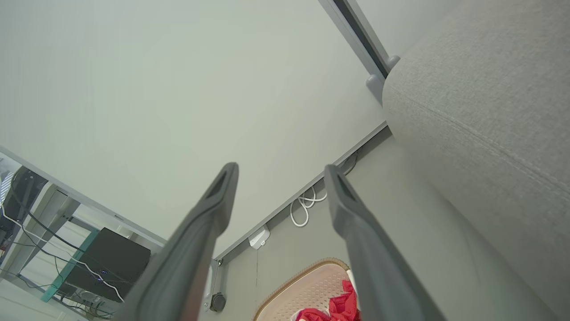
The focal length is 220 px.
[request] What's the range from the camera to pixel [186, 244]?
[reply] It's about 0.065 meters away.
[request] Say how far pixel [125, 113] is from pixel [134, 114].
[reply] I get 0.025 meters.
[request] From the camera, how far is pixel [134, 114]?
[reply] Estimated at 0.618 meters.
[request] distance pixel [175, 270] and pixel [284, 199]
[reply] About 0.788 meters.
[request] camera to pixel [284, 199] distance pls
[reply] 0.836 meters or so.
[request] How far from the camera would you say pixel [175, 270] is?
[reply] I'd say 0.058 meters.
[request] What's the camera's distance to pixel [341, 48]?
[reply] Approximately 0.601 meters.
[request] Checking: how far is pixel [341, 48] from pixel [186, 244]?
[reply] They're about 0.659 meters apart.
